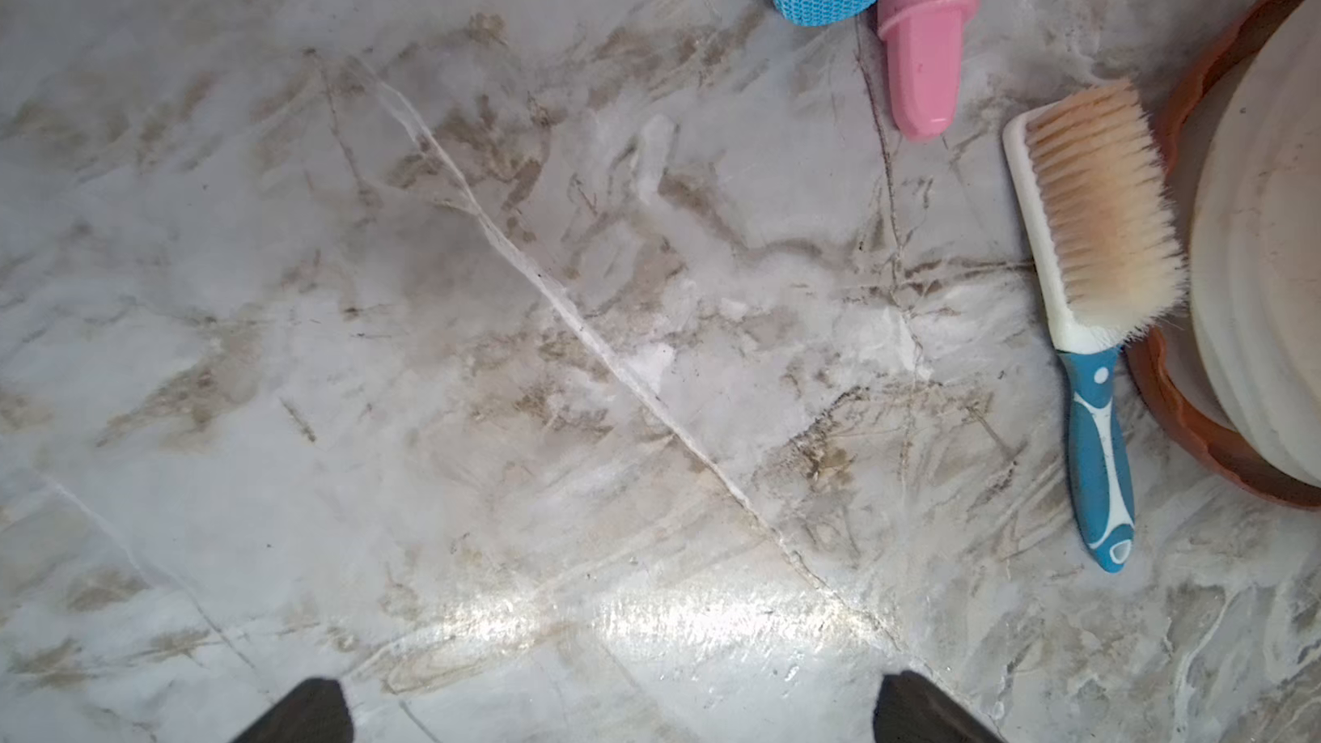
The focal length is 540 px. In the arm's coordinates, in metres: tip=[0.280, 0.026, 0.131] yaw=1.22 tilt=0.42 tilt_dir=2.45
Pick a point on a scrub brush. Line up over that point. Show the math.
Scrub brush: pixel (1098, 244)
Spot straight below the gripper: (570, 508)
Error right in the image ≈ 0.203 m
Error up in the image ≈ 0.095 m
Image right, in the arm's axes = (cos(yaw), sin(yaw)) = (cos(1.22), sin(1.22)) = (0.344, 0.939)
Image up, in the arm's axes = (-sin(yaw), cos(yaw)) = (-0.939, 0.344)
Move = error right × image right + error up × image up = 0.203 × (0.344, 0.939) + 0.095 × (-0.939, 0.344) = (-0.019, 0.223) m
New position = tip + move = (0.280, 0.026) + (-0.019, 0.223) = (0.261, 0.249) m
Distance to move = √((-0.019)² + 0.223²) = 0.224 m
Already lined up (within 0.02 m)? 0.224 ≥ 0.02, so no
